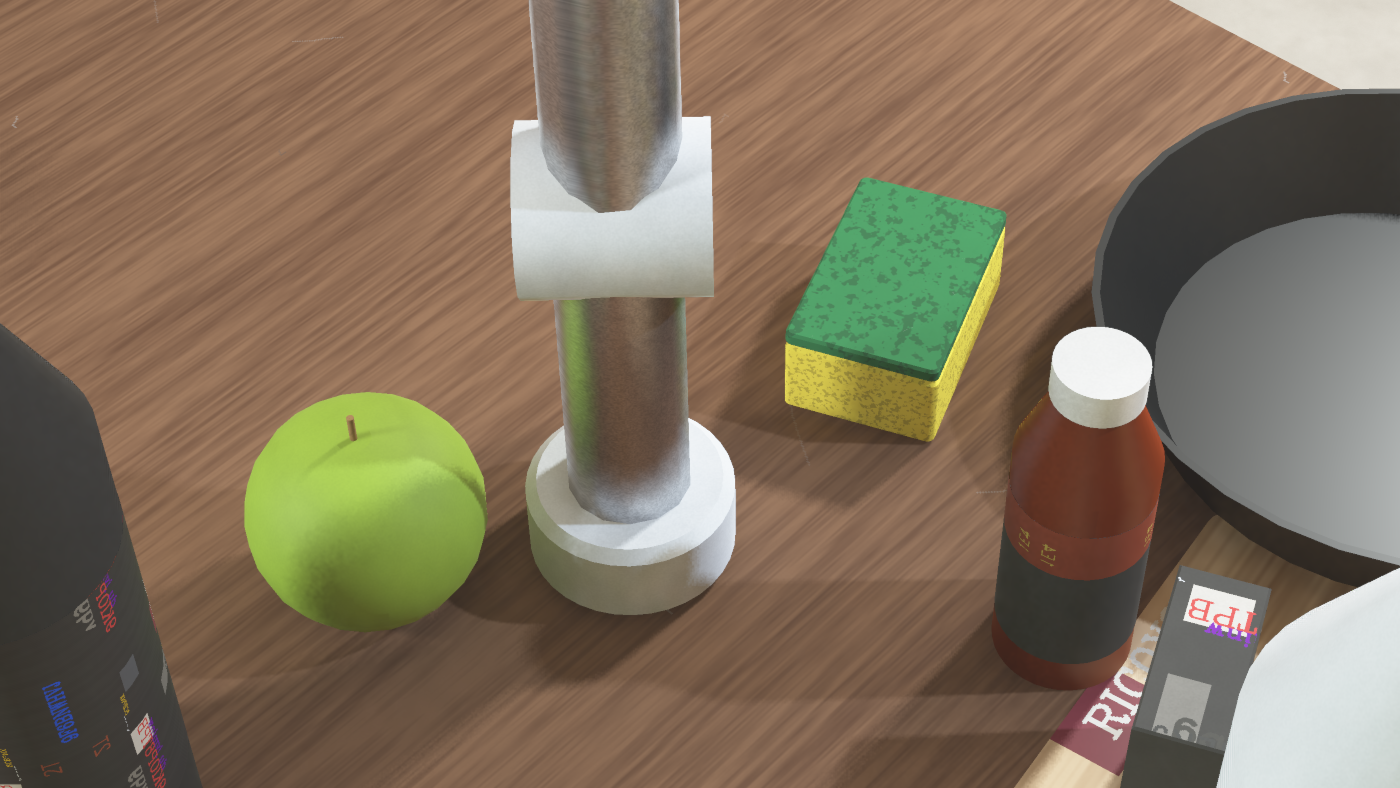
The camera is separated from the sponge seen at 894,308 by 91.4 cm.
Looking through the camera, the bottle seen at 1079,515 is about 78.0 cm away.
The vector from the sponge seen at 894,308 to the bottle seen at 1079,515 has a length of 15.8 cm.
The real-world distance between point 1346,74 and the box seen at 1194,681 is approximately 186.0 cm.
Measured from the camera, the box seen at 1194,681 is 74.3 cm away.
The distance from the camera to point 1346,74 comes out to 249.2 cm.
